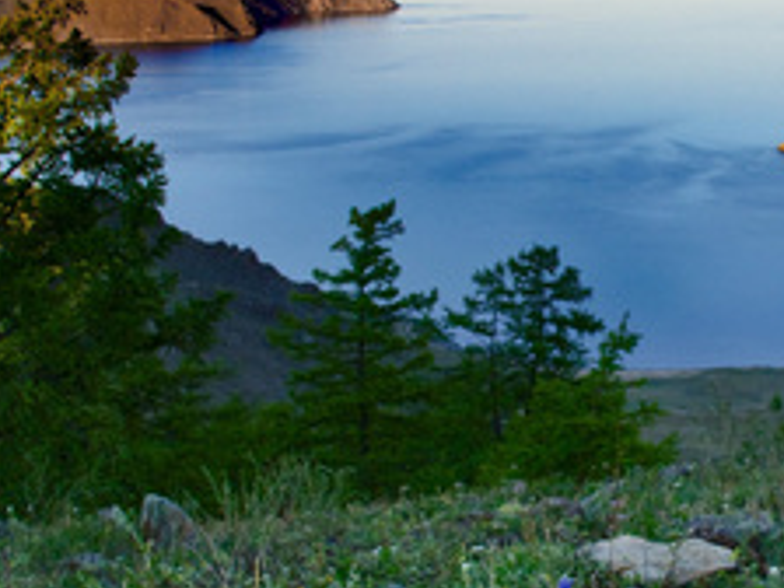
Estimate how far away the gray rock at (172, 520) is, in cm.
636.3
